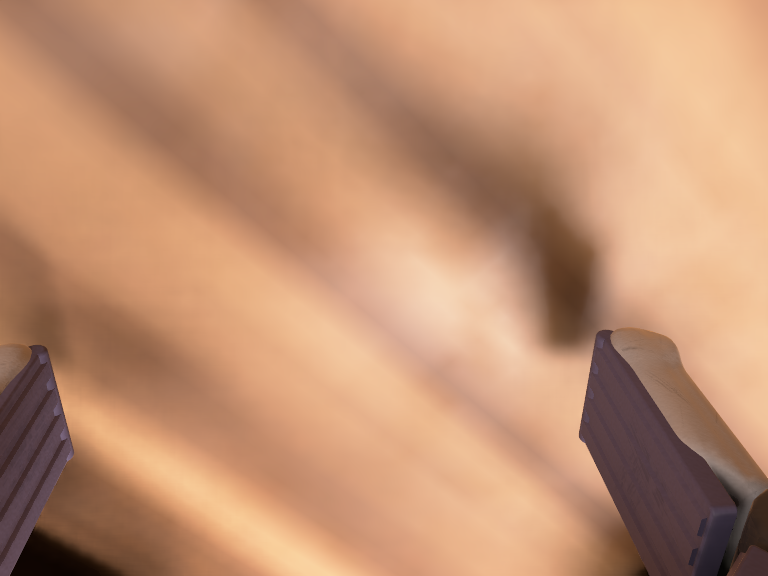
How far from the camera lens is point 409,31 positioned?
0.393 ft

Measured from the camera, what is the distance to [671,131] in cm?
13.1

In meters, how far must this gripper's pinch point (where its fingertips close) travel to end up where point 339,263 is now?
0.024

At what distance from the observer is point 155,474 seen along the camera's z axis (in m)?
0.162

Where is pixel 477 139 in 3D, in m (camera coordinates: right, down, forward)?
(0.017, -0.026, 0.129)

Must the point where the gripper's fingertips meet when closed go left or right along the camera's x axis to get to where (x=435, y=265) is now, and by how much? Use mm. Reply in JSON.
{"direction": "right", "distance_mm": 20}

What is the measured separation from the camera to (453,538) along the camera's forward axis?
0.177 meters

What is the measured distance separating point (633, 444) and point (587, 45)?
0.066 meters

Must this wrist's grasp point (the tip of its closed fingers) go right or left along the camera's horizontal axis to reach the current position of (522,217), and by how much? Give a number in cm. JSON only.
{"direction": "right", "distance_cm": 3.6}

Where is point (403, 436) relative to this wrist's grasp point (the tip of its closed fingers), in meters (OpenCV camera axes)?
(0.014, 0.014, 0.026)

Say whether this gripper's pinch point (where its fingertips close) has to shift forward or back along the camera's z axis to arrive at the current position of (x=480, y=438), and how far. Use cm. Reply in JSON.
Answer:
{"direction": "forward", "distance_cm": 2.8}

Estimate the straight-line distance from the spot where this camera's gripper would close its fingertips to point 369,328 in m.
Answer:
0.018

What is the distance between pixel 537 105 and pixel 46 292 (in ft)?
0.321

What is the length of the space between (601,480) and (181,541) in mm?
101

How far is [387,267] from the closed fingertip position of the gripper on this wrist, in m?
0.026

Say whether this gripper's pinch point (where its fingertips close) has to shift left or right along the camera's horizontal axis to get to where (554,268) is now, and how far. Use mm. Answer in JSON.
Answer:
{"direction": "right", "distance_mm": 44}

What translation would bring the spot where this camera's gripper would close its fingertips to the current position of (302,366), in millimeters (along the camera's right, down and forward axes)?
(-7, -2, 16)

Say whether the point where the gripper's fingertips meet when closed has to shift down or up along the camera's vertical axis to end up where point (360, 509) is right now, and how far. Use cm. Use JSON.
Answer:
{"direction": "down", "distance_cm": 3.3}

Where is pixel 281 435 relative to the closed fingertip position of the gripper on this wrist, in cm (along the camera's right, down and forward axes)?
(-1.2, 1.4, 2.4)

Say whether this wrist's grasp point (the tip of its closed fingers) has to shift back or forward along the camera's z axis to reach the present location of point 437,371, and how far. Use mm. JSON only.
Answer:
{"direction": "forward", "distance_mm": 18}
